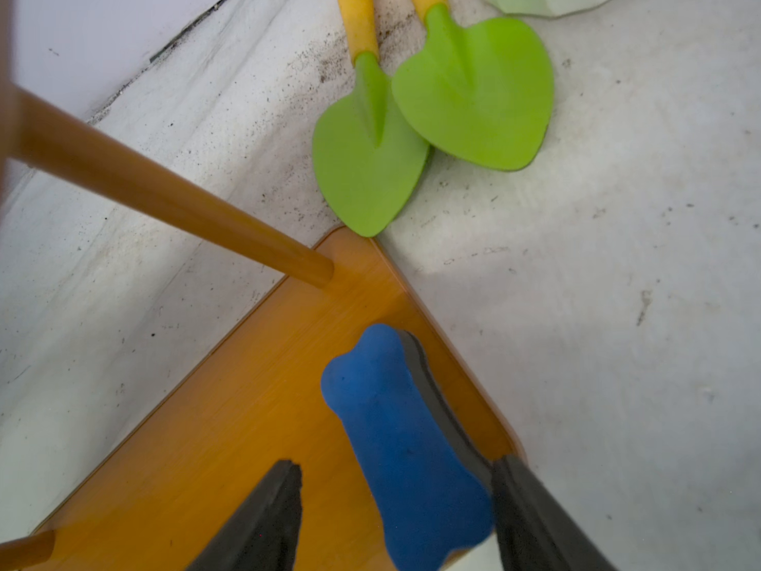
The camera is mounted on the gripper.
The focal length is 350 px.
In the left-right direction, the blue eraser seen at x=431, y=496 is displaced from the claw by 1.1 cm to the right.
